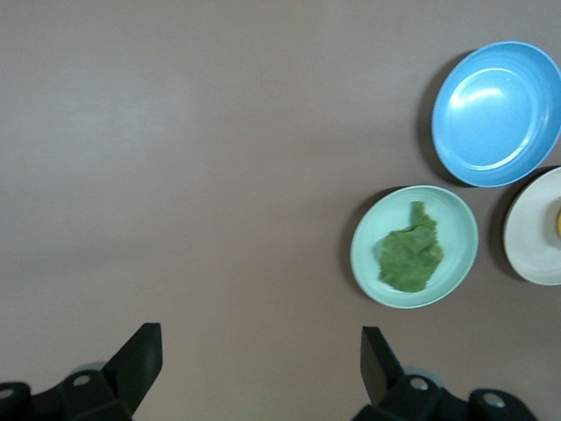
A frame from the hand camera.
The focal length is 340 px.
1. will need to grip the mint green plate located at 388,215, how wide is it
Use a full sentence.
From the image, the width of the mint green plate located at 388,215 is estimated at 19.9 centimetres.
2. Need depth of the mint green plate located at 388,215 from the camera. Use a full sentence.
The distance between the camera and the mint green plate located at 388,215 comes out to 51.2 centimetres.
